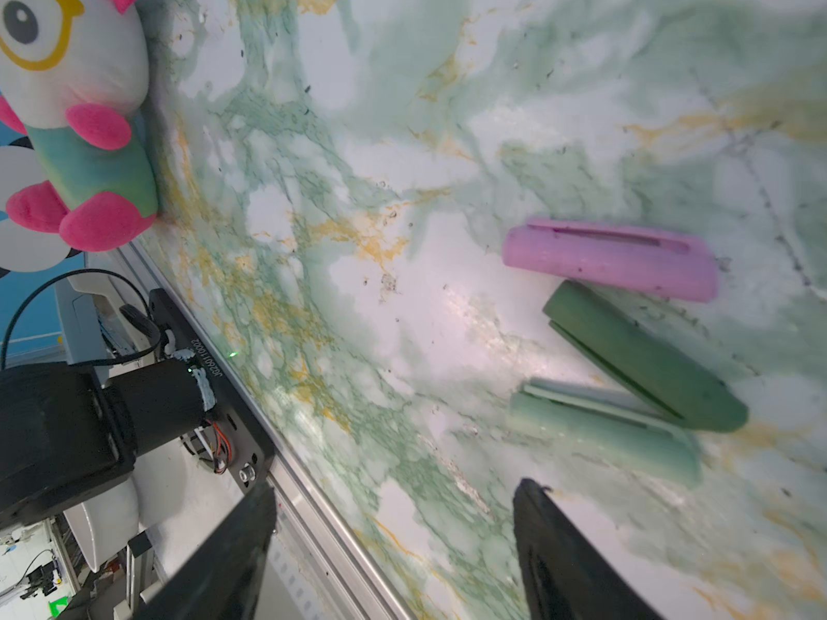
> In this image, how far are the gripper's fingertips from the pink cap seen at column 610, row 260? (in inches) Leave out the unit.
3.7
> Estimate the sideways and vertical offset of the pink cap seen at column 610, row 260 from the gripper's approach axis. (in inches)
2.7 right and 2.0 up
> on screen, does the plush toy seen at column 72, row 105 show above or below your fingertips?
above
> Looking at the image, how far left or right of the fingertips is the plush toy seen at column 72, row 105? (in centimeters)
20.6 left
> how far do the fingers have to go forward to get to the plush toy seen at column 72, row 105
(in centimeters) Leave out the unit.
19.1
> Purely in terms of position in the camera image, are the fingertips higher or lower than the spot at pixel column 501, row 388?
lower
